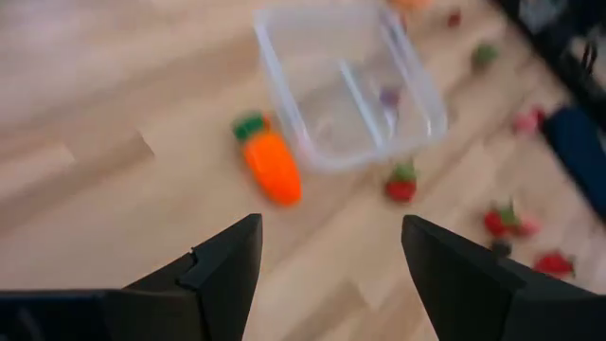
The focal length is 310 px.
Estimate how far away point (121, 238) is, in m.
0.275
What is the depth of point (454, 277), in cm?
7.5
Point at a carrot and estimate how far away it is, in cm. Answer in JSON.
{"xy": [268, 156], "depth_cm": 31.3}
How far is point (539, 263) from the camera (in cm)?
46.9
